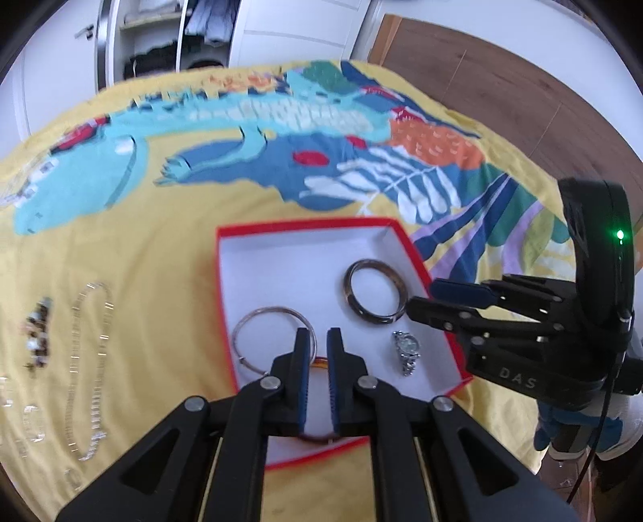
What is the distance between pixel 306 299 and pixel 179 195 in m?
0.208

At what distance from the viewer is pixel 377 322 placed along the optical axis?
0.236 meters

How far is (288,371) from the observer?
3.47 inches

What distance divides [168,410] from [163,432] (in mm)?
136

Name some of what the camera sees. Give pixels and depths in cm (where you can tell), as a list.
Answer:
- silver chain necklace [93, 361]
- bedspread [181, 249]: 22.8 cm
- red-rimmed white box [305, 224]: 24.7 cm
- silver watch [406, 349]: 21.5 cm
- dark bangle [348, 281]
- thin silver bangle [273, 309]

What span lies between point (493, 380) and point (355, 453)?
13.4cm

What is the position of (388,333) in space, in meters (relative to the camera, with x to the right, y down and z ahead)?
(0.070, 0.063, 0.236)

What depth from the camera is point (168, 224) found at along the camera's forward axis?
0.240 meters

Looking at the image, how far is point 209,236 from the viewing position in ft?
0.802

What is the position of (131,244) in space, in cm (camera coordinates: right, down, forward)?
(-20.6, -2.8, 21.3)

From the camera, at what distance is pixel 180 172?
0.963 feet

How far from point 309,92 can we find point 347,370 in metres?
0.832

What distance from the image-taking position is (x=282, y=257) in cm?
25.4

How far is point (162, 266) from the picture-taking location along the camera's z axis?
0.696 feet

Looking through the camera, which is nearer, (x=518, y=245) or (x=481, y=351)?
(x=481, y=351)

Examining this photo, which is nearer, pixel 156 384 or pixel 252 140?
pixel 156 384

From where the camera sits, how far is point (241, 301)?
0.218 meters

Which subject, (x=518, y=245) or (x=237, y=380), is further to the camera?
(x=518, y=245)
